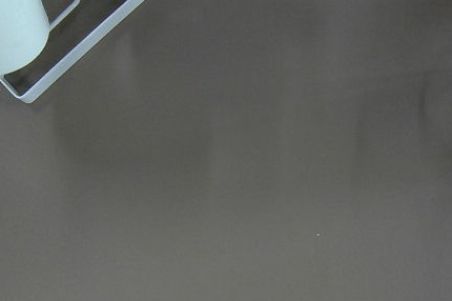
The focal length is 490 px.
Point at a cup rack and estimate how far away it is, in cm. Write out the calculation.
Location: (87, 17)
Edge pixels: (67, 2), (100, 38)
Size in the image = √((100 − 67)² + (38 − 2)²) = 49 px
Physical size ≈ 3.8 cm
Depth = focal length × physical size ÷ size in the image = 490 × 3.8 ÷ 49 = 38.0 cm
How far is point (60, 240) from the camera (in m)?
0.373
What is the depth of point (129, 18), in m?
0.378
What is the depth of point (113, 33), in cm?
37.8
